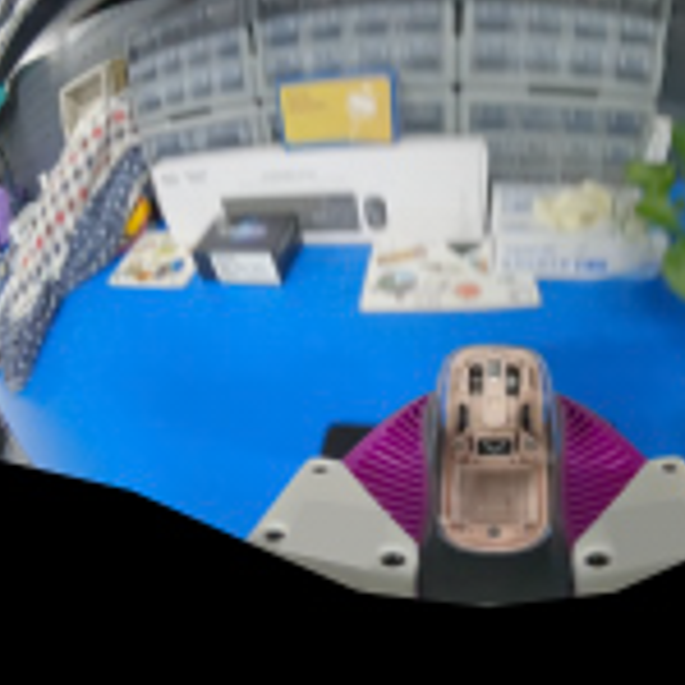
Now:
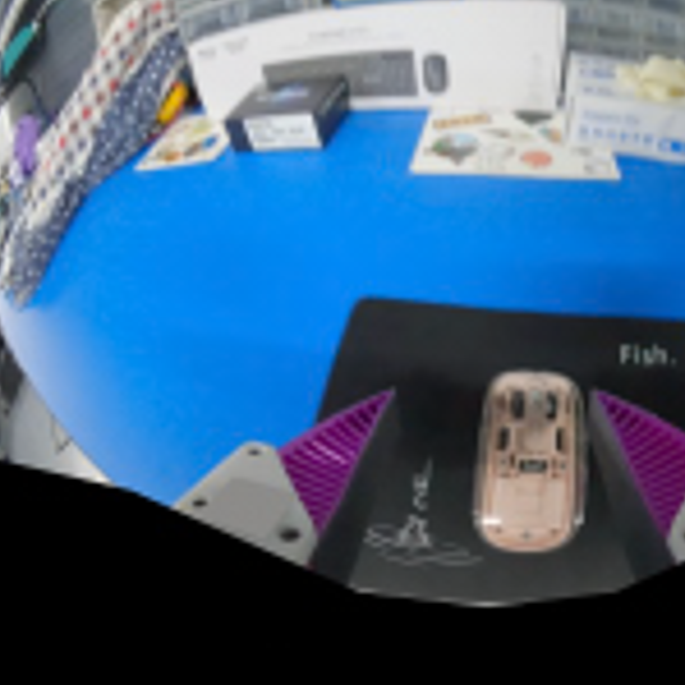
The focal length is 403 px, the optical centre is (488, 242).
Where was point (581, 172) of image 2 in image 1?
[507, 300]
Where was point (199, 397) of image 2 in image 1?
[206, 502]
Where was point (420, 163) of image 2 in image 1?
[368, 300]
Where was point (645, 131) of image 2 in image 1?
[562, 255]
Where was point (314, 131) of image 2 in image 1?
[273, 268]
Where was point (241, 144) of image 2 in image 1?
[208, 275]
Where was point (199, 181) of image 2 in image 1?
[172, 306]
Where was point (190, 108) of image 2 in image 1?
[154, 224]
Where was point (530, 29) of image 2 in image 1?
[457, 171]
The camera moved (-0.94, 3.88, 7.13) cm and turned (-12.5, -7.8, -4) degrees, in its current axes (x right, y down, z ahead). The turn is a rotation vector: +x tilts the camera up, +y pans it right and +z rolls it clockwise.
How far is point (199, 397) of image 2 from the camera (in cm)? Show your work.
Same point in image 1: (206, 502)
Lens distortion: too large to triangulate
Depth by eye ≈ 22.3 cm
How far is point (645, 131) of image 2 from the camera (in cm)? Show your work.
Same point in image 1: (562, 255)
Lens distortion: too large to triangulate
Depth by eye ≈ 39.1 cm
